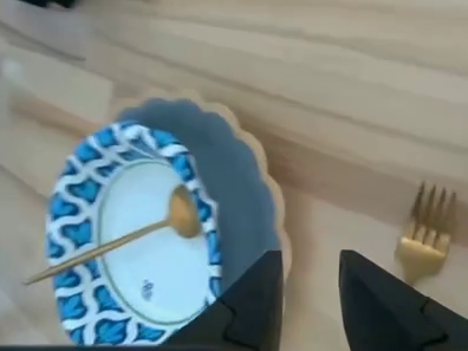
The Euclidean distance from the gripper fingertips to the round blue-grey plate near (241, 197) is 150mm.
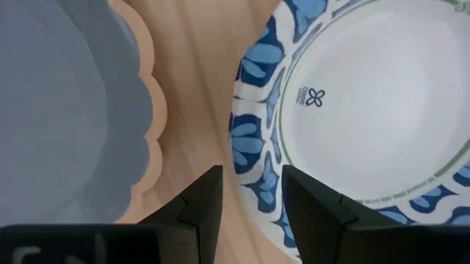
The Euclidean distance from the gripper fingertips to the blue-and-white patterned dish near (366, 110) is 94mm.
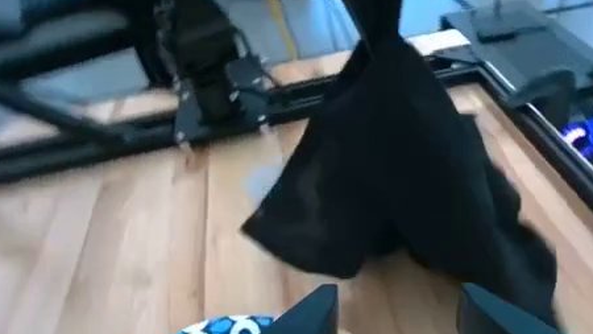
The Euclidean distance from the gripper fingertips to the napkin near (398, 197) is 161mm.
